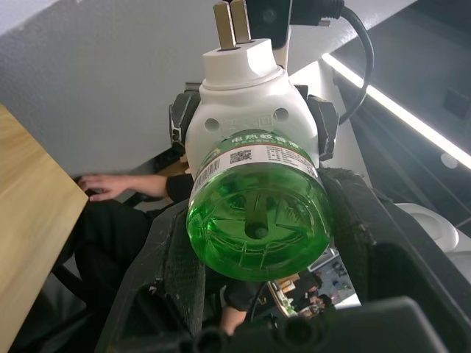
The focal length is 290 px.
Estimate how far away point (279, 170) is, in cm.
7.7
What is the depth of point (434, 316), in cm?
6.1
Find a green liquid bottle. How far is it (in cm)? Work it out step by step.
Pixel: (259, 220)
Opposite edges: (226, 139), (282, 277)
Span in pixels = √((282 - 226)² + (277 - 139)²) = 149 px
Physical span ≈ 4.7 cm
Depth = focal length · physical span / span in pixels = 290 · 4.7 / 149 = 9.1 cm
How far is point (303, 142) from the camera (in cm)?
11.0
